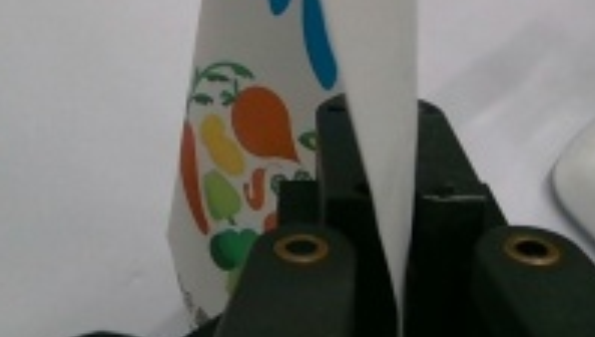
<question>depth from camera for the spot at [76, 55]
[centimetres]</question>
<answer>Approx. 23.0 centimetres.</answer>
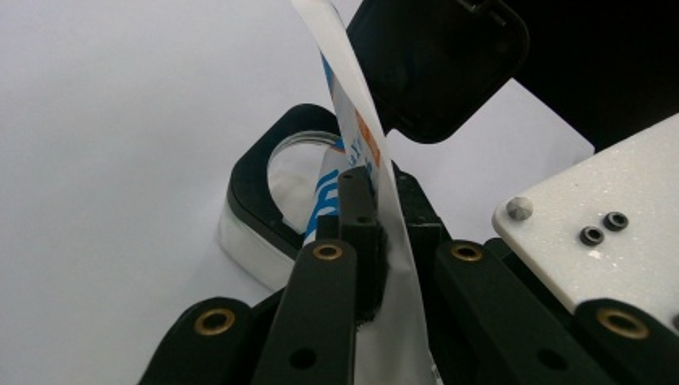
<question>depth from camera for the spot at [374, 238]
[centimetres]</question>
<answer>Approx. 8.3 centimetres.</answer>
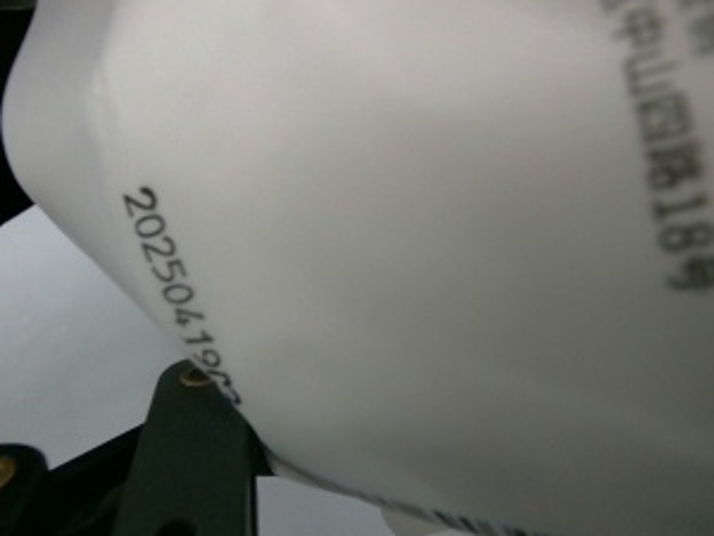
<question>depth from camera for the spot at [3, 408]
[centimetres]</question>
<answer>Approx. 22.6 centimetres.</answer>
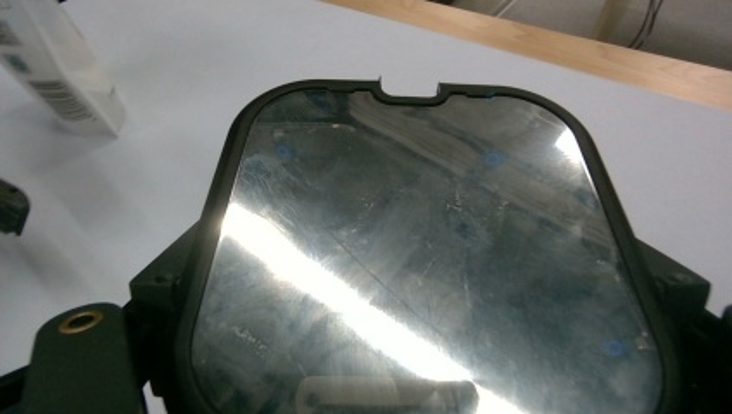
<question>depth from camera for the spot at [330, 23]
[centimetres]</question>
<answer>Approx. 35.0 centimetres.</answer>
